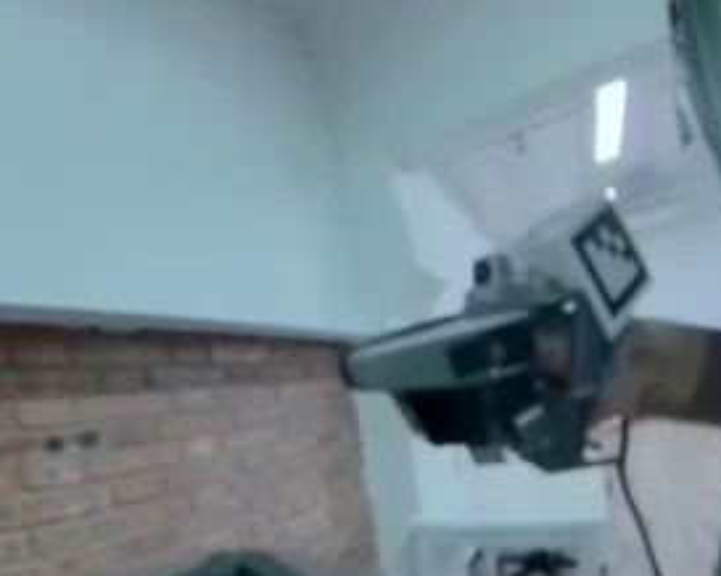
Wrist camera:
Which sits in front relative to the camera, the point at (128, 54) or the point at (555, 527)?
The point at (128, 54) is nearer.
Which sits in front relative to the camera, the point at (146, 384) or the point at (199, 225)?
The point at (146, 384) is nearer.
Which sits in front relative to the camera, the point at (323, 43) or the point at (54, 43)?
The point at (54, 43) is nearer.
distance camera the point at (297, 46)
69.6 in, roughly.
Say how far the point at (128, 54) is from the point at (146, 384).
Around 32.1 in.
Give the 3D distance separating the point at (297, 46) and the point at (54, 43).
Roughly 51.7 in in a straight line.
